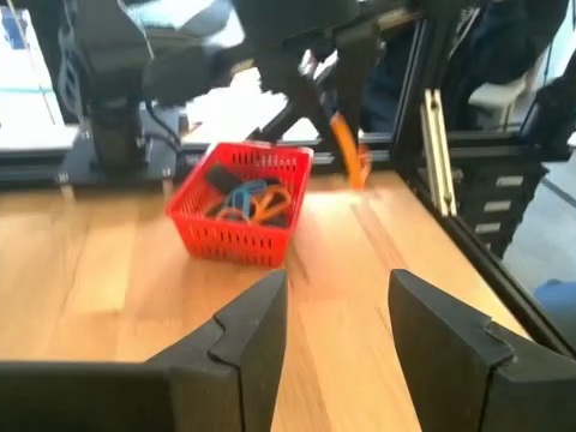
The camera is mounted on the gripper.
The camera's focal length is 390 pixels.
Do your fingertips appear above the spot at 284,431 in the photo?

yes

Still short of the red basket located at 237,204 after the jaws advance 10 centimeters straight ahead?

yes

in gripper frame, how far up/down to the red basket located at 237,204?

down: 6.4 centimeters

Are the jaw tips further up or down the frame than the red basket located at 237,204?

down

